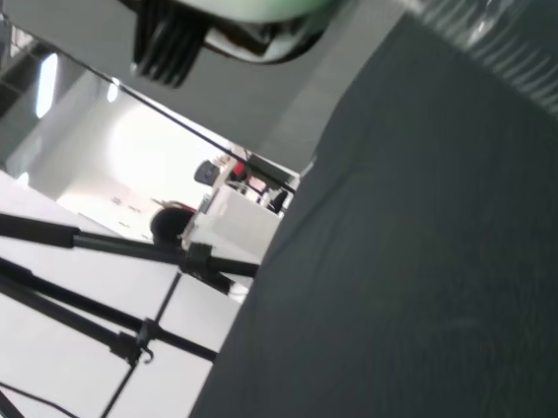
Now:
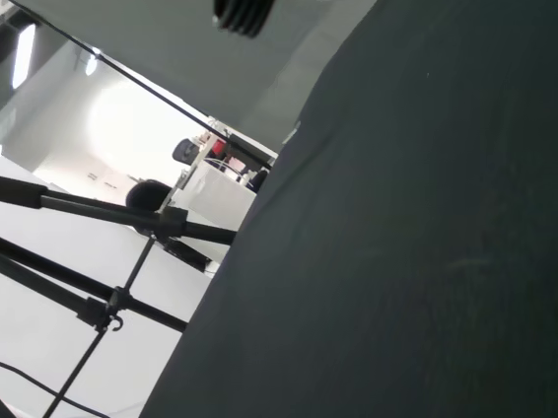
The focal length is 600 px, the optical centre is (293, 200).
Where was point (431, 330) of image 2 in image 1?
[436, 389]
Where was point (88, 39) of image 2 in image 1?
[107, 70]
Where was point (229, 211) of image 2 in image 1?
[250, 233]
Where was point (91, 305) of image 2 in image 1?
[122, 339]
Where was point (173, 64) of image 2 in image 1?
[192, 92]
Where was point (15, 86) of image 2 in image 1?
[39, 115]
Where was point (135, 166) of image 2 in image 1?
[157, 188]
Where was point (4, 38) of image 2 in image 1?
[27, 68]
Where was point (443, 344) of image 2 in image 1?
[446, 403]
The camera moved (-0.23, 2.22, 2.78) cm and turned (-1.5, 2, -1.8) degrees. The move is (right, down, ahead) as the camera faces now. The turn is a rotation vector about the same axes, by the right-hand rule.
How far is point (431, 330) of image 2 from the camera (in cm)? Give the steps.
Match in image 1: (436, 389)
Lens distortion: small
Corrected for the turn = (436, 389) rotated by (1.5, -2, 1.8) degrees = (407, 375)
Shift in y = 375 - 330 = 45 px
Pixels from centre = 375 - 200 = 175 px
Depth = (focal length * move down - pixels from centre * move ahead) / shift = (600 * 2.22 - 175 * 2.78) / 45 = (1332 - 486.5) / 45 = 845.5 / 45 = 18.8 cm
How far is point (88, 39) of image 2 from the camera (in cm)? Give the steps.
Match in image 1: (107, 70)
Lens distortion: small
Corrected for the turn = (107, 70) rotated by (1.5, -2, 1.8) degrees = (87, 46)
Shift in y = 46 - 39 = 7 px, too small to triangulate
Depth by eye: about 232.0 cm
